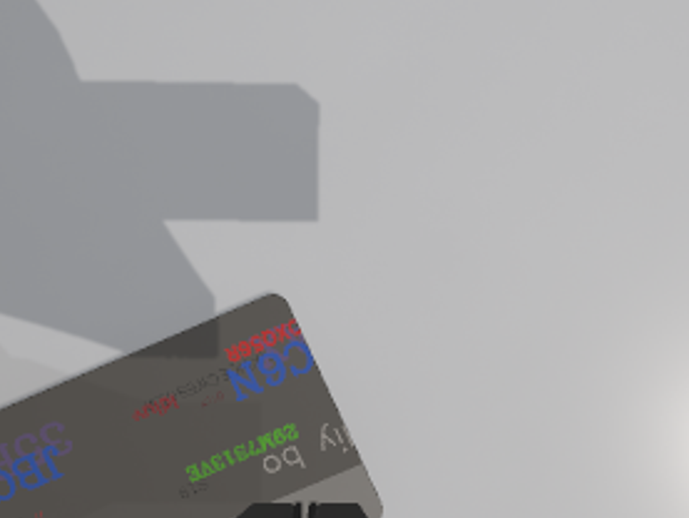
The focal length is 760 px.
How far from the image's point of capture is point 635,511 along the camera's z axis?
0.538ft

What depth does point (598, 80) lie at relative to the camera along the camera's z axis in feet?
0.47

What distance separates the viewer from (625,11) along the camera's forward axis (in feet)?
0.46

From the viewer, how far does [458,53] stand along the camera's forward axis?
0.14 m

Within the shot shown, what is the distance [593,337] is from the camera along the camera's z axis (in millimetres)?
156

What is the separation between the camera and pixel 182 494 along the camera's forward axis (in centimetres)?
16.5

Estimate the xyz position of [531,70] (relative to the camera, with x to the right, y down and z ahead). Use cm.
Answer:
(3.7, -3.7, 14.4)

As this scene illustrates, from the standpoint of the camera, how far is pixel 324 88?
14.6cm

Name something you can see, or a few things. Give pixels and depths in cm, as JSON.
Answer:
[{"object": "card", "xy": [135, 464], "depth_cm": 16.4}]

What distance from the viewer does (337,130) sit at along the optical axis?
0.485 ft
